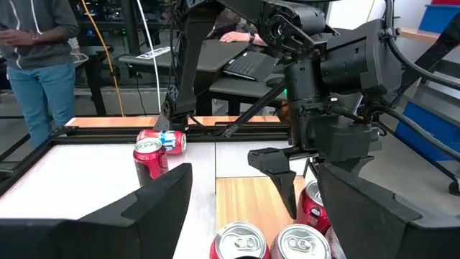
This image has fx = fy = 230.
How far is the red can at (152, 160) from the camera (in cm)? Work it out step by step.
True span ~ 6.2 cm
Edges: (135, 164), (166, 157)
Apparent span = sqrt((166 - 135)**2 + (164 - 157)**2) = 32 px
Depth = focal length * true span / apparent span = 230 * 6.2 / 32 = 44.6 cm
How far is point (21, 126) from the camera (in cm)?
229.3
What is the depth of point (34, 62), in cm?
138.7
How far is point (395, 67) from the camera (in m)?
0.250
